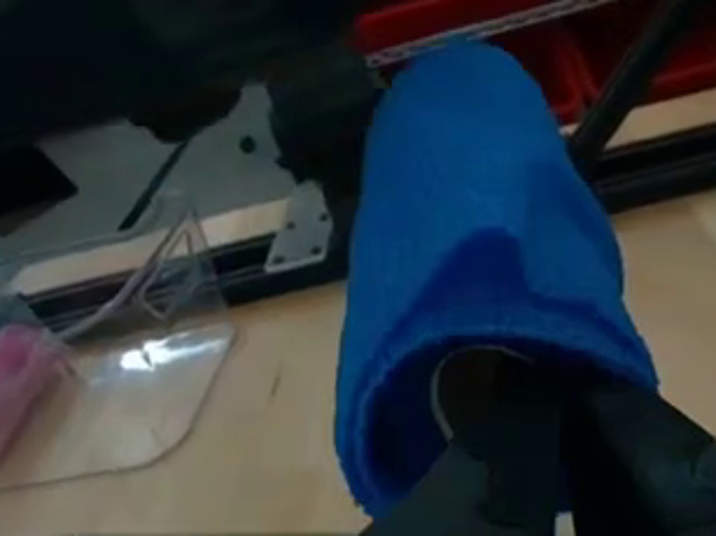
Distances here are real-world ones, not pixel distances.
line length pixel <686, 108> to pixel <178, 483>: 0.510 m
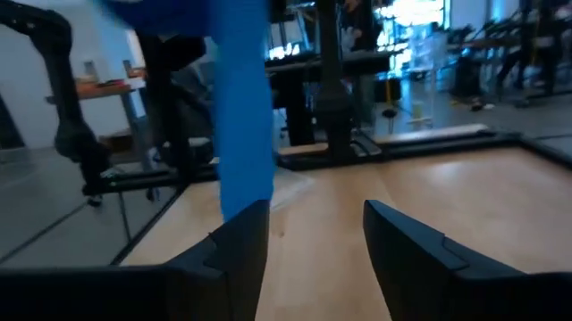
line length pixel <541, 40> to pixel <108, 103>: 5.016 m
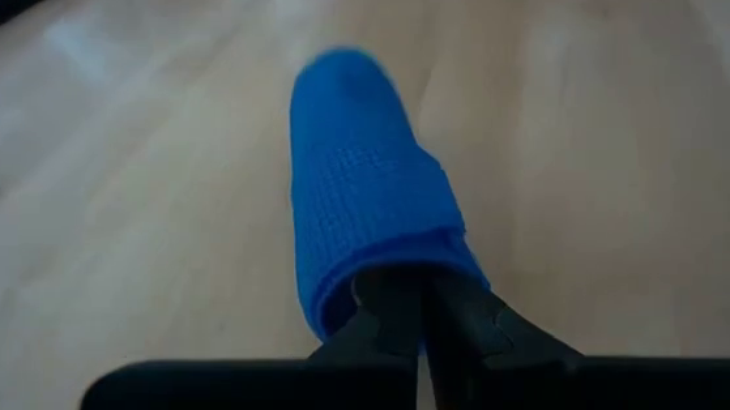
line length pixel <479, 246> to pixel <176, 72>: 0.201 m
